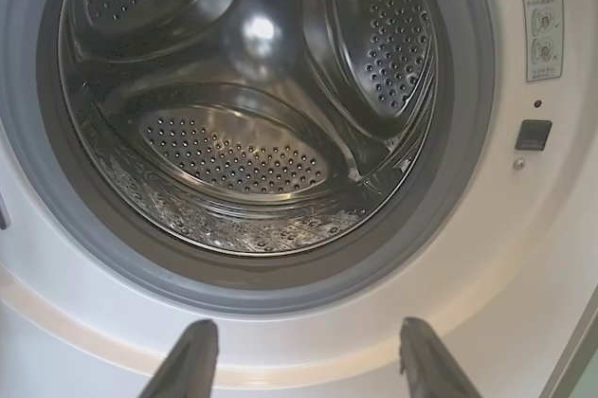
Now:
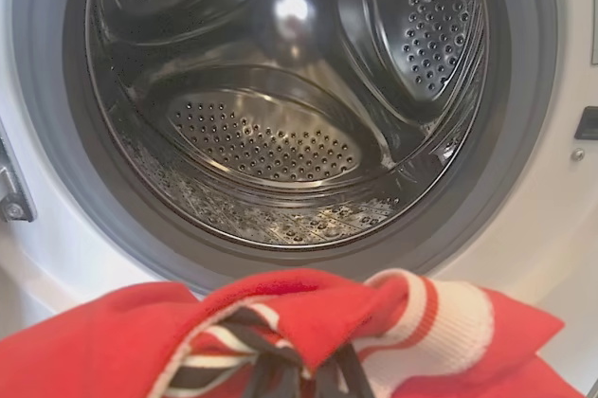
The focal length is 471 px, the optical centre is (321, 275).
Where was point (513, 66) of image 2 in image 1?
[456, 83]
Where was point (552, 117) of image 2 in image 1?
[494, 130]
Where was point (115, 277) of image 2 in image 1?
[86, 284]
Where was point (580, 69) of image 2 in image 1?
[516, 86]
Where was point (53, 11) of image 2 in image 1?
[28, 30]
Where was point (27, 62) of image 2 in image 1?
[3, 76]
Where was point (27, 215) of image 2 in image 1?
[0, 223]
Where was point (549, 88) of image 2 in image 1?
[489, 103]
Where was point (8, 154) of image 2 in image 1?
out of view
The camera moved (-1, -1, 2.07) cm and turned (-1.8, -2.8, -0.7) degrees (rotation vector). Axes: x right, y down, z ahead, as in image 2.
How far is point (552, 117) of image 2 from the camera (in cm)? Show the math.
Same point in image 1: (494, 130)
Lens distortion: small
With the camera's turn undone = (494, 130) rotated by (1.8, 2.8, 0.7) degrees = (524, 113)
Parallax in x = 524 - 552 = -28 px
Pixels from centre = 524 - 321 = 203 px
Depth = (focal length × move right - pixels from centre × move ahead) / parallax = (471 × (-1) - 203 × 2.07) / (-28) = (-471 - 420.21) / (-28) = -891.21 / (-28) = 31.8 cm
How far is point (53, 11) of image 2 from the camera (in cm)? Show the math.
Same point in image 1: (28, 30)
Lens distortion: too large to triangulate
Depth by eye ≈ 26.0 cm
